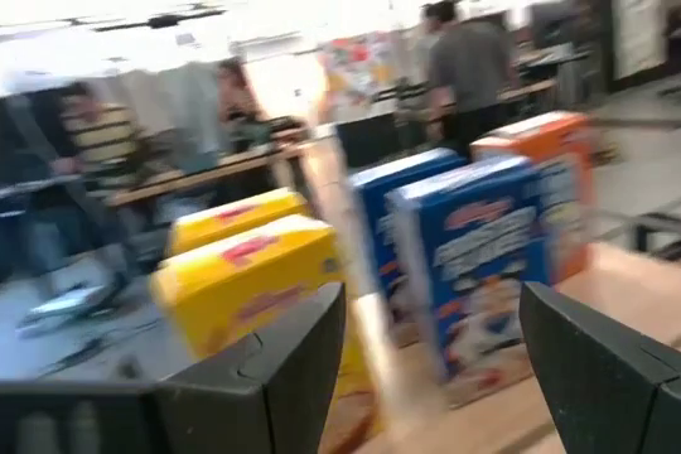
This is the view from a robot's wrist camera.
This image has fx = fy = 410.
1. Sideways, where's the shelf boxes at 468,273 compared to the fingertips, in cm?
2.3 cm right
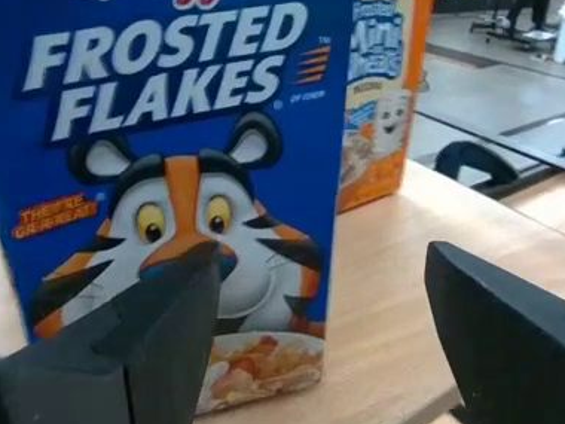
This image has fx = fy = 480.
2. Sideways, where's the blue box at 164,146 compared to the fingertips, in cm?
3.3 cm left
